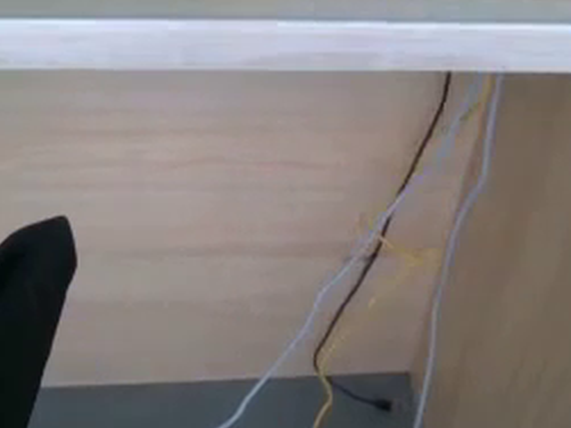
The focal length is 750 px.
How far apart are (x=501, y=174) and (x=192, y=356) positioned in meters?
0.58

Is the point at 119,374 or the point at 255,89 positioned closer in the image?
the point at 255,89

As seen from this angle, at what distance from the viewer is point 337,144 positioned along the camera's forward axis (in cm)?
88.1

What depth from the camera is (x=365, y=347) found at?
114.8 cm

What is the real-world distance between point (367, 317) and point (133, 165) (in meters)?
0.42

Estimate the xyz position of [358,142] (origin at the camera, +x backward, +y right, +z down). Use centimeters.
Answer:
(-88.0, 8.6, -8.1)

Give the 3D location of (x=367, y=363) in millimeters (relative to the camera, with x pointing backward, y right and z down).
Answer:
(-1178, 132, 243)

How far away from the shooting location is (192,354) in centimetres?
114.9

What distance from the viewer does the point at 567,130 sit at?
0.65 meters

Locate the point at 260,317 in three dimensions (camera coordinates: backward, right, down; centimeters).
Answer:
(-109.6, -3.7, 15.7)

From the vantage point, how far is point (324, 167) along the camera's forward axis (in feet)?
2.97

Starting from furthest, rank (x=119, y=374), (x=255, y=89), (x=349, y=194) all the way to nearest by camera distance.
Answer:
(x=119, y=374)
(x=349, y=194)
(x=255, y=89)

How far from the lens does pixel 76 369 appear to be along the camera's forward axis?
116.0 cm

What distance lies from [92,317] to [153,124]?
362mm

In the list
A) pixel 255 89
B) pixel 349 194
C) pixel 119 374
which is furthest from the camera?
pixel 119 374

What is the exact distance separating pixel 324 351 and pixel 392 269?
0.21 meters

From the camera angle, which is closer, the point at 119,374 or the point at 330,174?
the point at 330,174

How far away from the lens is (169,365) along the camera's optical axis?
1165 mm

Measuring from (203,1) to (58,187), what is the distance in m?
0.70

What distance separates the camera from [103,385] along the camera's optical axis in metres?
1.18

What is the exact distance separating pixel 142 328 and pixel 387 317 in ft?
1.20

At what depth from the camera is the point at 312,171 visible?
0.91 metres
